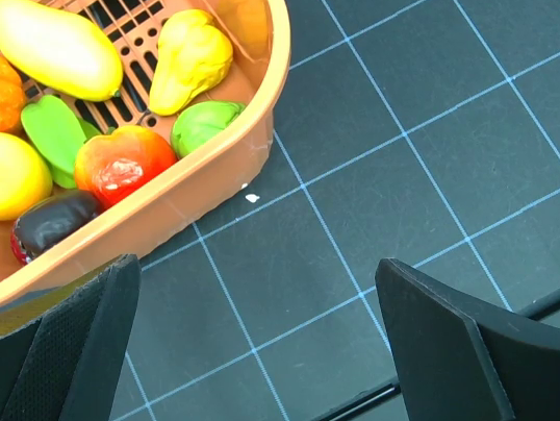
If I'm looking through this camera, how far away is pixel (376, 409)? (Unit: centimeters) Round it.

34 centimeters

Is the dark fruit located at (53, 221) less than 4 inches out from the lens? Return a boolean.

false

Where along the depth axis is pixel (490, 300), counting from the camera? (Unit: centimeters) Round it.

35 centimeters

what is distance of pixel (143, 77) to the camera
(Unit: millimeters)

380 millimeters

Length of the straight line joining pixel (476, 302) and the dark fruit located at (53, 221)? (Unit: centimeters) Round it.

24 centimeters

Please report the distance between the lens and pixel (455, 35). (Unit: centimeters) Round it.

39 centimeters

